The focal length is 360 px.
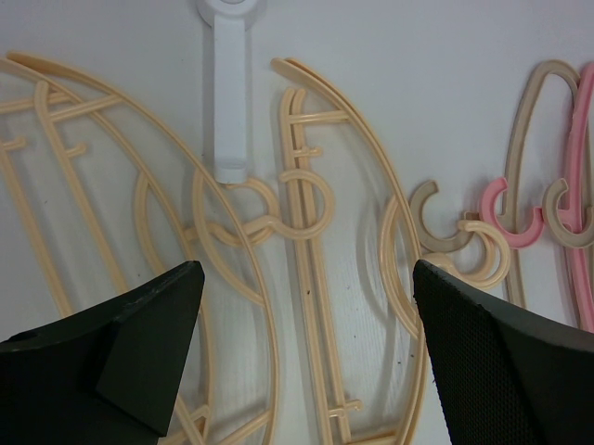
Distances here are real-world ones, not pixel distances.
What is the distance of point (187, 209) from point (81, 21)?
0.644 ft

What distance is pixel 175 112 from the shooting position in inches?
13.08

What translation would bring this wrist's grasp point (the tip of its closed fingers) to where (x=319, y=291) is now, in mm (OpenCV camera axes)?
(16, 44, 186)

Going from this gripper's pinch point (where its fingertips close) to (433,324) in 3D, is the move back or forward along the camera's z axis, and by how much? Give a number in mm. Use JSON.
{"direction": "back", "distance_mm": 23}

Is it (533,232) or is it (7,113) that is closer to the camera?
(7,113)

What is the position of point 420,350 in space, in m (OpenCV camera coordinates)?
(0.114, 0.122, 0.345)

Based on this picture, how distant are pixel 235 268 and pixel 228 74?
17.7 cm

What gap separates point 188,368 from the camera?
30.8 centimetres

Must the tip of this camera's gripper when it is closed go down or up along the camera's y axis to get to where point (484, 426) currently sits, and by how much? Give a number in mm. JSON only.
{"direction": "down", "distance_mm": 31}

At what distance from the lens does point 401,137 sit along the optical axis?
381mm

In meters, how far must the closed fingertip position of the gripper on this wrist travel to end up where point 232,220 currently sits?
0.181

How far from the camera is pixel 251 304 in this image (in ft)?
1.071

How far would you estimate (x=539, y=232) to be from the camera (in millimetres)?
386

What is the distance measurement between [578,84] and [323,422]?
0.489 m

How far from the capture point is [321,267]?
339mm

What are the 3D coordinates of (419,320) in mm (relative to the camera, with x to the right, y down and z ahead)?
(116, 96, 357)

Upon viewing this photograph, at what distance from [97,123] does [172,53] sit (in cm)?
9.5

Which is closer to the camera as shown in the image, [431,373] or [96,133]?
[96,133]

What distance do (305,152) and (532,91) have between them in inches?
11.58

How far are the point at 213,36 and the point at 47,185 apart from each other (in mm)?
201

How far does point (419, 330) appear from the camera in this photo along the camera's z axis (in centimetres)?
35.3

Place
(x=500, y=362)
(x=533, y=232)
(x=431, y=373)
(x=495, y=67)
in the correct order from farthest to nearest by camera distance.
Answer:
(x=495, y=67)
(x=533, y=232)
(x=431, y=373)
(x=500, y=362)

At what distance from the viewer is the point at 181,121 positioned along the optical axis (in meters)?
0.332

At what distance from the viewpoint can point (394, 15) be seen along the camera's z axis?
399 millimetres

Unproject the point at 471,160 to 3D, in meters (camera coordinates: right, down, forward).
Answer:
(0.187, -0.069, 0.397)

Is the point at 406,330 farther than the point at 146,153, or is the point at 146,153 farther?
the point at 406,330

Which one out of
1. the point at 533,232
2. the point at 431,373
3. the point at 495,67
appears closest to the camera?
the point at 431,373
